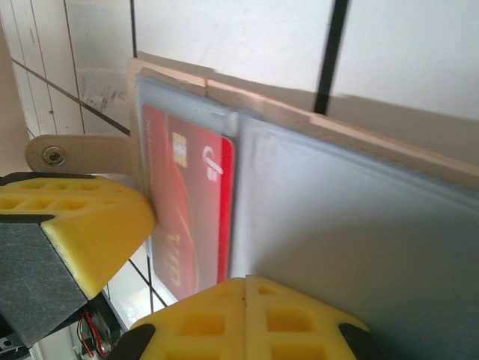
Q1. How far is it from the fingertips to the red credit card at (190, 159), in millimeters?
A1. 47 millimeters from the fingertips.

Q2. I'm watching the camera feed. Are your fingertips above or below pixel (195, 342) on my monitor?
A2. The fingertips appear above pixel (195, 342) in the camera image.

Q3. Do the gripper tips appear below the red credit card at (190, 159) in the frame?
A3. Yes.

